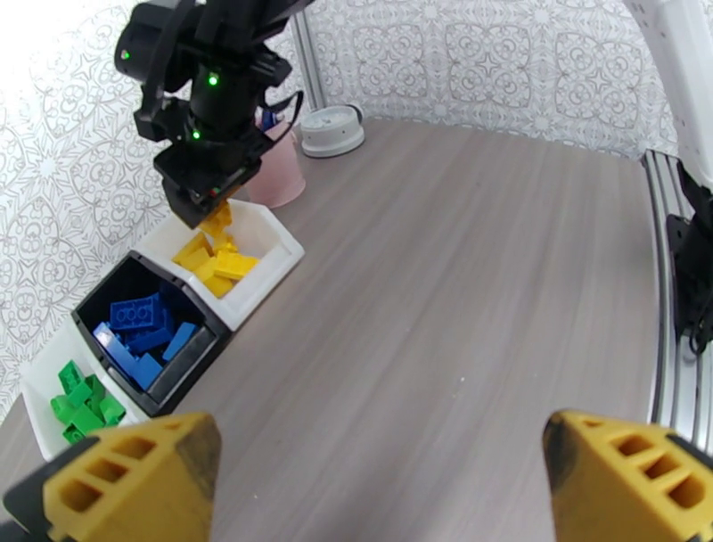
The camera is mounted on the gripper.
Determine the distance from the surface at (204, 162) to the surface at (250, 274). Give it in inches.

5.1

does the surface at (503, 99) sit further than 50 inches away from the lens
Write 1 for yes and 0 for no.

0

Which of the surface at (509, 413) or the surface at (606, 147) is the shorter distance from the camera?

surface at (509, 413)

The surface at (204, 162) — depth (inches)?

10.7

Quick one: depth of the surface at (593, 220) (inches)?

15.8

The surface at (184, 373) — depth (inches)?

11.6

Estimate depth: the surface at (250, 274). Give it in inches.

14.3

